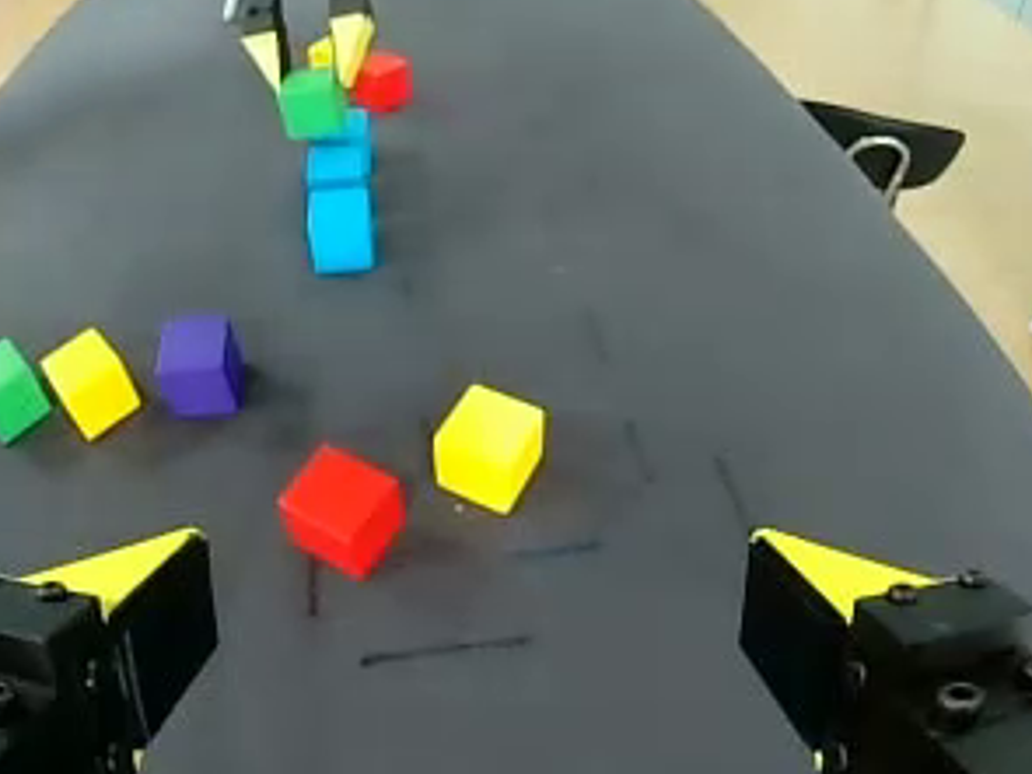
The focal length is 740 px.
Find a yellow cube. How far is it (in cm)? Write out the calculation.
Position in the image: (495, 432)
Endpoints: (466, 499), (507, 398)
Size in the image = √((507 - 466)² + (499 - 398)²) = 109 px
Real size ≈ 4.1 cm
Distance from the camera = focal length · real size / size in the image = 740 · 4.1 / 109 = 27.8 cm
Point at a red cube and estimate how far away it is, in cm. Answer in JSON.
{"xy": [348, 502], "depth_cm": 23.6}
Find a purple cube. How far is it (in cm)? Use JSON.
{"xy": [197, 358], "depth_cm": 28.1}
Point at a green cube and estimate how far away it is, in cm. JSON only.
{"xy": [5, 387], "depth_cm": 26.7}
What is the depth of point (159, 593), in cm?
8.4
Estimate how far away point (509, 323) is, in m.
0.34
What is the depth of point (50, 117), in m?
0.51
